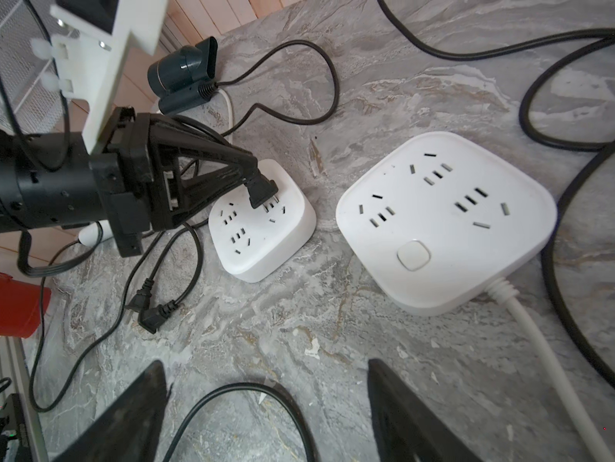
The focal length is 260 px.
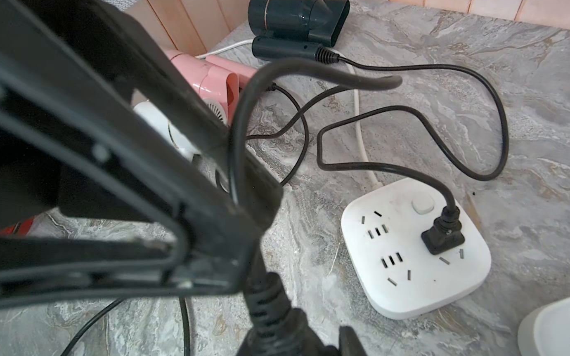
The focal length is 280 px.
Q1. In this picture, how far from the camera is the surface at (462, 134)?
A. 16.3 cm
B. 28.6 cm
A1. B. 28.6 cm

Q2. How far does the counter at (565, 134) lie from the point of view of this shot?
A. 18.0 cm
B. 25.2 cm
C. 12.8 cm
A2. B. 25.2 cm

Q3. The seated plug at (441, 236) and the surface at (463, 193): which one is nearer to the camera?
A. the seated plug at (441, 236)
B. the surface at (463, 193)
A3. A. the seated plug at (441, 236)

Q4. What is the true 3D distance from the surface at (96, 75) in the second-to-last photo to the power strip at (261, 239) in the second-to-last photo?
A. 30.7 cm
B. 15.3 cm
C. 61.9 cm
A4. B. 15.3 cm

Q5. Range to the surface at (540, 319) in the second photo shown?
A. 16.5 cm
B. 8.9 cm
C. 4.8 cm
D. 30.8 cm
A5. A. 16.5 cm

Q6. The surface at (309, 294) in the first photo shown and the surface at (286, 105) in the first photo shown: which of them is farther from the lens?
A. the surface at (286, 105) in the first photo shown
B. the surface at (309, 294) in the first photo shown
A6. A. the surface at (286, 105) in the first photo shown

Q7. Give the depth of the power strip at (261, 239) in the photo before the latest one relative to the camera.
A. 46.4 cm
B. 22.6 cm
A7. B. 22.6 cm

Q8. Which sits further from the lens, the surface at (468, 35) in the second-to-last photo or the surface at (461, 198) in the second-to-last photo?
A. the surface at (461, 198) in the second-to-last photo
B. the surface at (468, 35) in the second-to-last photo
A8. B. the surface at (468, 35) in the second-to-last photo

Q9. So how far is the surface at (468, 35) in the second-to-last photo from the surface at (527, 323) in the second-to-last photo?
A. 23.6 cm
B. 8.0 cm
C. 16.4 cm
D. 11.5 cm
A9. A. 23.6 cm

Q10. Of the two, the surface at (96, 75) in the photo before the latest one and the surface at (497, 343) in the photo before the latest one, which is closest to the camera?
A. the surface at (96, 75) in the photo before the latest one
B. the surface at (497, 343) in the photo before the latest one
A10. A. the surface at (96, 75) in the photo before the latest one

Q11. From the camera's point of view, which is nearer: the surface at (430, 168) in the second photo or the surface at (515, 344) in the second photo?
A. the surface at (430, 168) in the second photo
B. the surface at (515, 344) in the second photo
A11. B. the surface at (515, 344) in the second photo

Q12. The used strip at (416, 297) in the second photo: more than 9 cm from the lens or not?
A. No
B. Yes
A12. B. Yes

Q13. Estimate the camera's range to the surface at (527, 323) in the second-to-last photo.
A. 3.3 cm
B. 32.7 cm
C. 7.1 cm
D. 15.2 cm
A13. D. 15.2 cm

